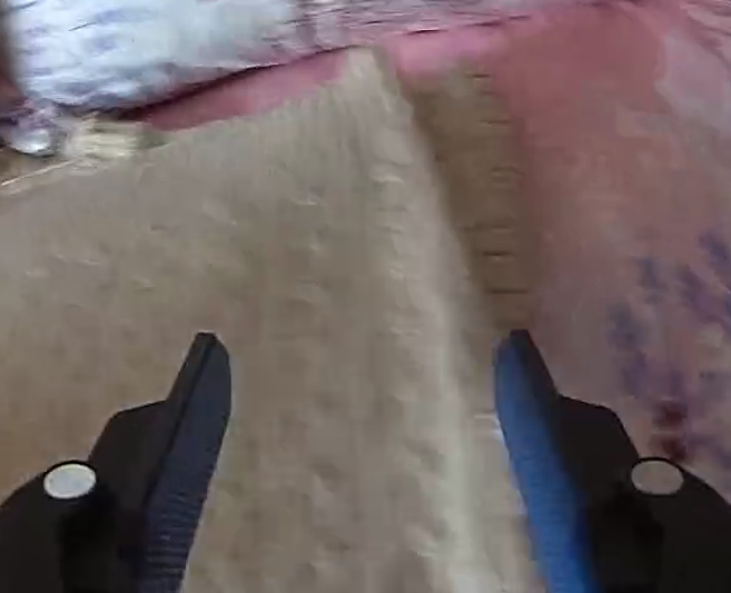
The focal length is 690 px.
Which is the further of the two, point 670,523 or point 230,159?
point 230,159

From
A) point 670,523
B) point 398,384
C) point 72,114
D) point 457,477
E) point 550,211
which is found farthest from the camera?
point 72,114

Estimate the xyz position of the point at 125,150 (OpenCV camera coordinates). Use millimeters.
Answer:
(-114, -66, 304)

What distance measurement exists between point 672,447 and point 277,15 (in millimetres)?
230

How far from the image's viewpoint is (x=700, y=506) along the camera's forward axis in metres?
0.075

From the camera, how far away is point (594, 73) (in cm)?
25.7

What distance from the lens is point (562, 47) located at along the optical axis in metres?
0.271

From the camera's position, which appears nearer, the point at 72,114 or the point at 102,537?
the point at 102,537

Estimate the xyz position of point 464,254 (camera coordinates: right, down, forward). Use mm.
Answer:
(30, -13, 209)

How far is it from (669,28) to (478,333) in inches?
6.78

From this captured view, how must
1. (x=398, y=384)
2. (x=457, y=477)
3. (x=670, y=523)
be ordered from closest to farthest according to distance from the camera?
(x=670, y=523)
(x=457, y=477)
(x=398, y=384)

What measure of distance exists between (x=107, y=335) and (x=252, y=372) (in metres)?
0.060

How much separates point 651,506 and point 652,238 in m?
0.150

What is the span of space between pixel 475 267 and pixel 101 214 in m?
0.164

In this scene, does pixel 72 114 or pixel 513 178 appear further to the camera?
pixel 72 114

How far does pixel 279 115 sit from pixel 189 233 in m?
0.062

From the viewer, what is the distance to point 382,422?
0.192 metres

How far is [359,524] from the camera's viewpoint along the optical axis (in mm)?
176

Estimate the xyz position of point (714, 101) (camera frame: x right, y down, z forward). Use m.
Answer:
(0.135, -0.070, 0.230)

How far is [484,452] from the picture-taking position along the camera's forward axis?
6.82 inches

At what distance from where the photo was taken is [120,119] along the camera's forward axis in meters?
0.333

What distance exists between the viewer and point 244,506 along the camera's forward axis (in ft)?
0.627

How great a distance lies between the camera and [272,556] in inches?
7.04
